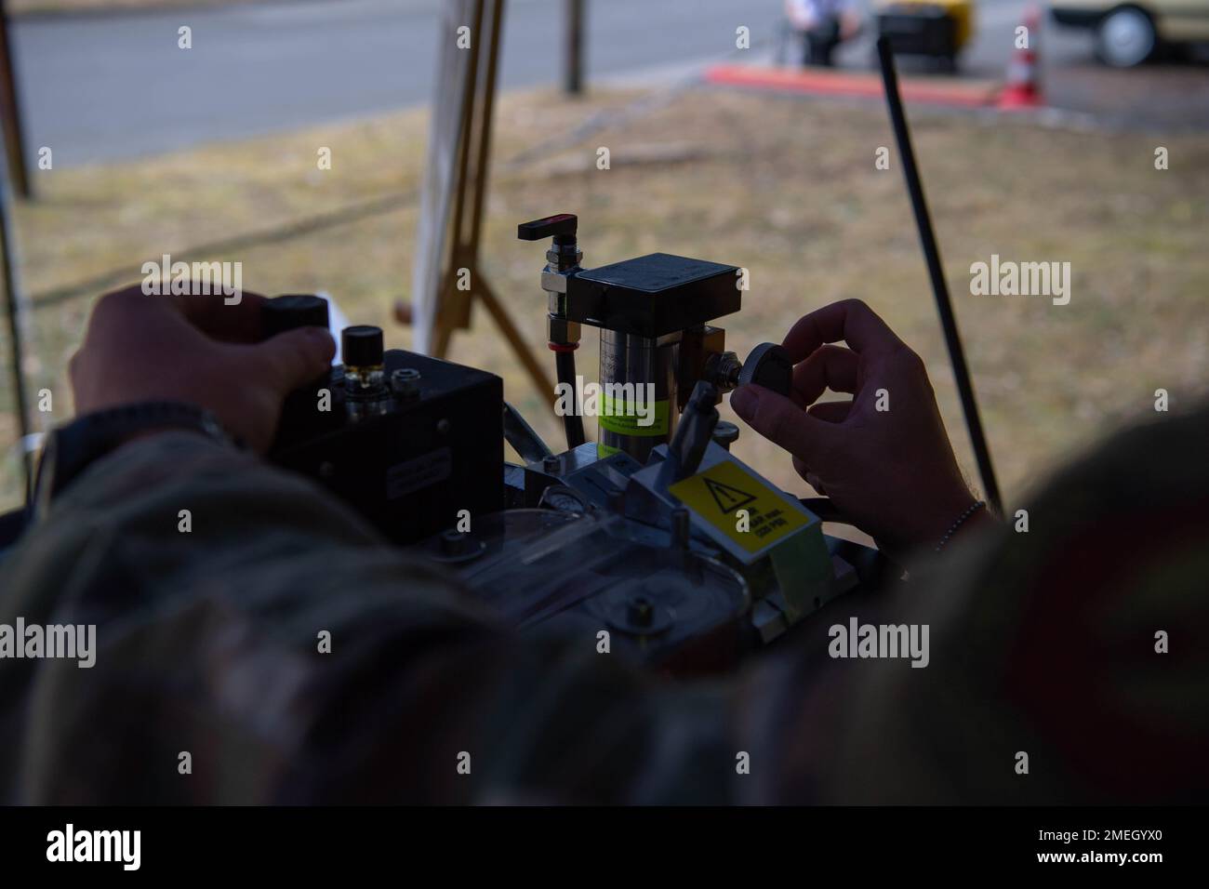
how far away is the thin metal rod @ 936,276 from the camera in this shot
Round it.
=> 2.8 m
